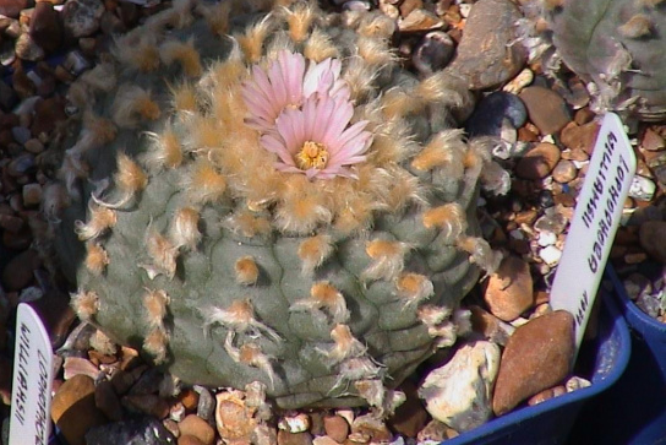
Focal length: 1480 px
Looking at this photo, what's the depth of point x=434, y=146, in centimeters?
About 37.2 cm.
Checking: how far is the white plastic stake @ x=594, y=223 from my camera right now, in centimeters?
About 37.3 cm.
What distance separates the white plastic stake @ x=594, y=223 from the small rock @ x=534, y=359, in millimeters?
About 44 mm.
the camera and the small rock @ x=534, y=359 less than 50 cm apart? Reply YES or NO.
YES.
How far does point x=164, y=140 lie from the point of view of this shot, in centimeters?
About 36.0 cm.
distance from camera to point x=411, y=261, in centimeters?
About 36.6 cm.
